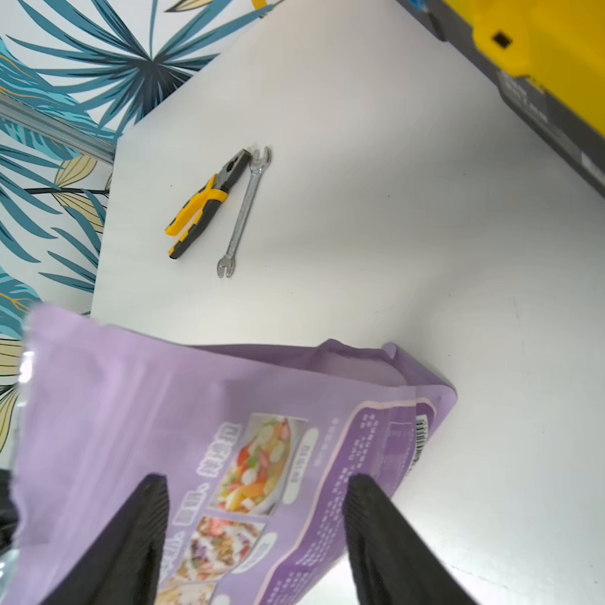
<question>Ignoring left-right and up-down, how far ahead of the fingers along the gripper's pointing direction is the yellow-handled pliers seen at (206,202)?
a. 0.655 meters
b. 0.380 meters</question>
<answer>b</answer>
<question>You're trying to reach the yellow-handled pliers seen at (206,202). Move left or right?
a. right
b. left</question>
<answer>b</answer>
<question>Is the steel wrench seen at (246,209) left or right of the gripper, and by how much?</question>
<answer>Left by 0.014 meters.</answer>
